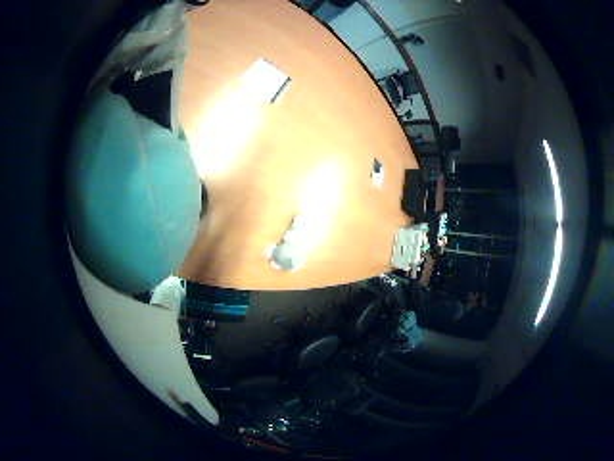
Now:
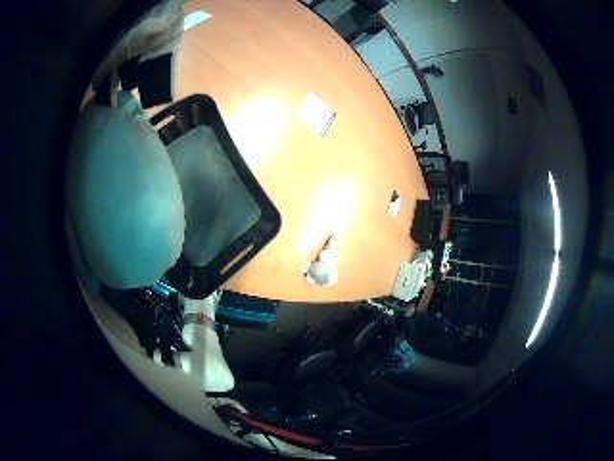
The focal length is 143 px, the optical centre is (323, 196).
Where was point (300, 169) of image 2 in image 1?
[248, 141]
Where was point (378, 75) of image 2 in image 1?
[355, 48]
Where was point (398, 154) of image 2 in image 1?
[378, 123]
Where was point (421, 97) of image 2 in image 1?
[402, 66]
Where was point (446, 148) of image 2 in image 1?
[433, 117]
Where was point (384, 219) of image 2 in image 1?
[367, 193]
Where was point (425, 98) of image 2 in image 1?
[406, 68]
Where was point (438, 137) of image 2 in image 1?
[424, 106]
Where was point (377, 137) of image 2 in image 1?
[347, 101]
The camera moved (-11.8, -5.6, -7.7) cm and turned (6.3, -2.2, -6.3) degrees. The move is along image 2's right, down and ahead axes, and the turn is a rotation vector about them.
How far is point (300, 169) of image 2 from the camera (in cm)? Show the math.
Same point in image 1: (248, 141)
Lens distortion: too large to triangulate
Depth ≈ 49.9 cm
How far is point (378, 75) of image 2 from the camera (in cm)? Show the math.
Same point in image 1: (355, 48)
Lens distortion: too large to triangulate
Depth ≈ 205.0 cm
